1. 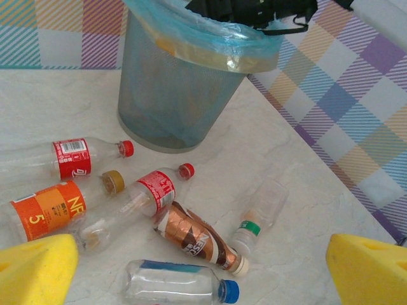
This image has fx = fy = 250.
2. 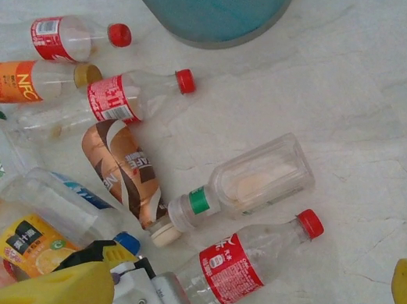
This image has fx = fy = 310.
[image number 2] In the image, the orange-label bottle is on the left.
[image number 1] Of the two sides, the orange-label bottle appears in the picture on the left.
